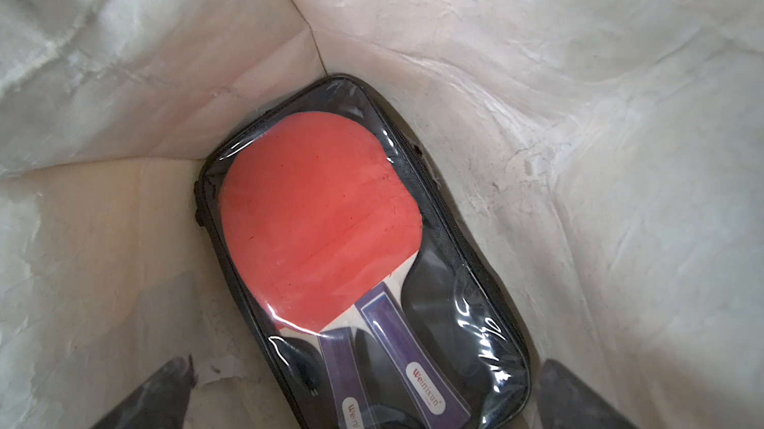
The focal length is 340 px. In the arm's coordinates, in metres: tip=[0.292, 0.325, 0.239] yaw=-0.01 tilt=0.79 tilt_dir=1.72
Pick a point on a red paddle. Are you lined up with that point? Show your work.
Red paddle: at (321, 218)
Spot straight below the gripper: (397, 325)
Offset right in the image: about -0.059 m
Offset up in the image: about 0.074 m
Image right, in the arm's axes = (cos(yaw), sin(yaw)) = (cos(-0.01), sin(-0.01)) = (1.000, -0.010)
Image up, in the arm's axes = (-sin(yaw), cos(yaw)) = (0.010, 1.000)
Move = offset right * image right + offset up * image up = -0.059 * (1.000, -0.010) + 0.074 * (0.010, 1.000) = (-0.058, 0.075) m
Target = tip + move = (0.292, 0.325) + (-0.058, 0.075) = (0.234, 0.400) m
Distance to move = sqrt((-0.058)^2 + 0.075^2) = 0.095 m
Lined up (within 0.02 m)? 0.095 >= 0.02, so no
